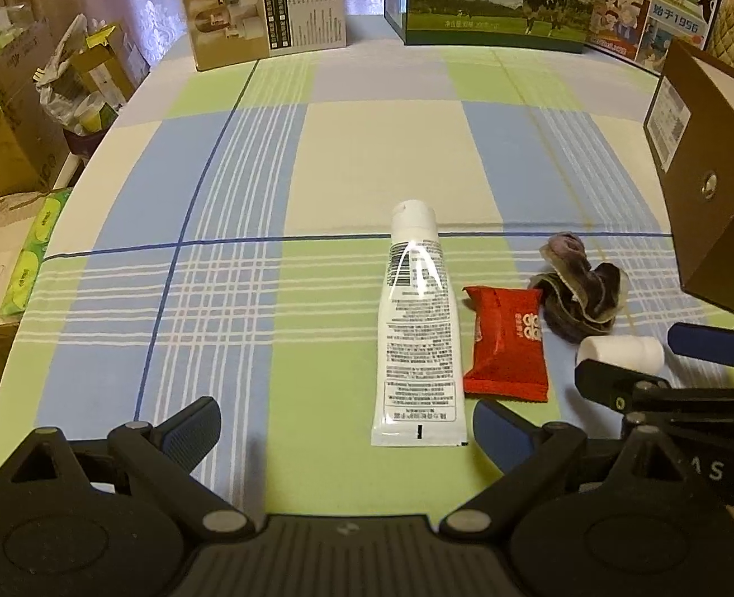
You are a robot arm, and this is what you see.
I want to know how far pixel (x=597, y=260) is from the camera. ~254 mm
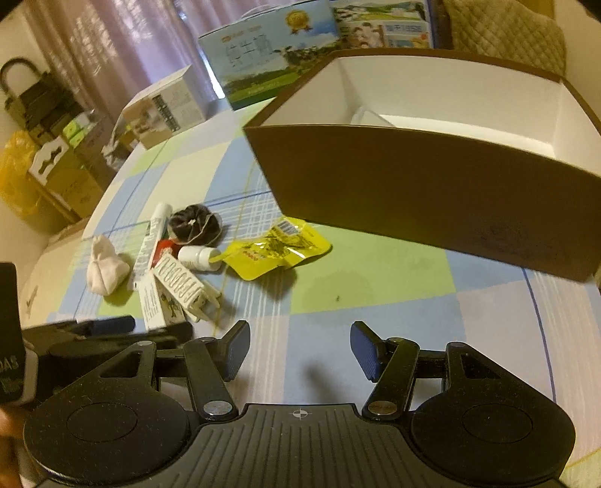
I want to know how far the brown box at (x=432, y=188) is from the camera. ~190 mm
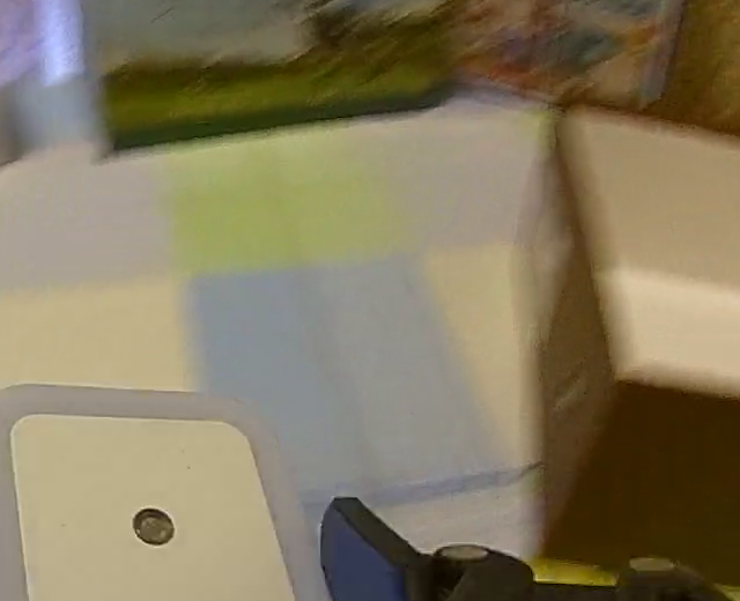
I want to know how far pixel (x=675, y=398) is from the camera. ~308 mm
